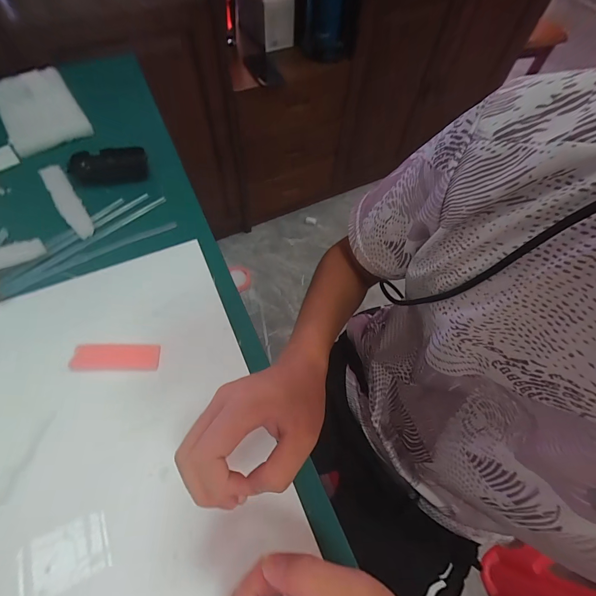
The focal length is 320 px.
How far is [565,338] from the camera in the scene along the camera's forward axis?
183 millimetres

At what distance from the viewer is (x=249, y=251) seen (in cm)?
134.3

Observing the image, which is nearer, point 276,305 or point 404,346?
point 404,346

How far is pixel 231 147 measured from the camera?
3.534 ft

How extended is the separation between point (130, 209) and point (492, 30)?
4.576 feet

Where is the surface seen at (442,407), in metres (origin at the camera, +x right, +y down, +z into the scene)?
(0.155, 0.117, 0.337)

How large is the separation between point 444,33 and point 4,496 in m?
1.53

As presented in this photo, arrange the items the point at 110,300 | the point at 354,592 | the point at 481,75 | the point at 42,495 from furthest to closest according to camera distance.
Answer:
the point at 481,75 → the point at 110,300 → the point at 42,495 → the point at 354,592

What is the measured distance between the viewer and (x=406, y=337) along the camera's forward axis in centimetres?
40.1

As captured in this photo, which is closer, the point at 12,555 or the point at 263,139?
the point at 12,555

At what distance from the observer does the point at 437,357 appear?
0.926 feet

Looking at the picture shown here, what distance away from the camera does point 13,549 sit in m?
0.27

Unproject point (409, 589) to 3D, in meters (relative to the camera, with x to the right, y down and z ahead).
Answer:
(0.134, 0.351, 0.379)

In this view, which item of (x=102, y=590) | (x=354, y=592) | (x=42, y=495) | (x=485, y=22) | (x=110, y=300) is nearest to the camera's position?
(x=354, y=592)

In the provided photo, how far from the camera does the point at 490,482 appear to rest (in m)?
0.27

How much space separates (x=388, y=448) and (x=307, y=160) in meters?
1.15

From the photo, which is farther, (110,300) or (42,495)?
(110,300)

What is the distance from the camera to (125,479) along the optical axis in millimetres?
303

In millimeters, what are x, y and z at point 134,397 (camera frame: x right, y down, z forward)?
(-175, 106, 338)

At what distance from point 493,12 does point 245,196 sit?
104.0 cm

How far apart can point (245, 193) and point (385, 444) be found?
3.648 ft

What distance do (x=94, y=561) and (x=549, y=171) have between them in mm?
450

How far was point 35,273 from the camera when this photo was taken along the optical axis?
399 mm
